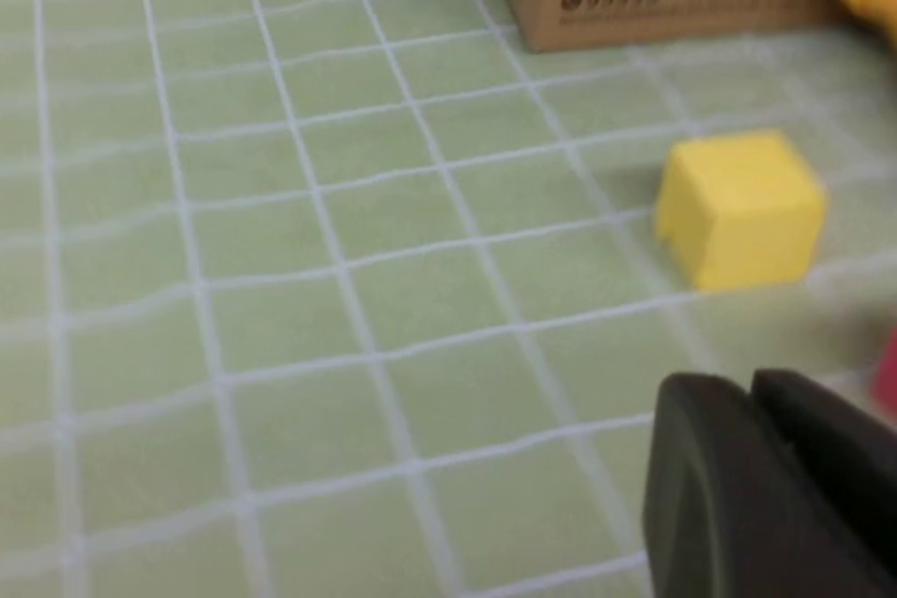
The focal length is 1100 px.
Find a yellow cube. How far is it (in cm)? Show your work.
Pixel: (739, 206)
Opposite edges: (654, 223), (826, 199)
Span in pixels = √((826 − 654)² + (223 − 199)²) = 174 px
Real span ≈ 5.8 cm
Depth = focal length × real span / span in pixels = 1100 × 5.8 / 174 = 36.7 cm
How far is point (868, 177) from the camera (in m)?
0.411
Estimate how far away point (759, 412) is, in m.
0.100
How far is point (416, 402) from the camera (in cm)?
34.1
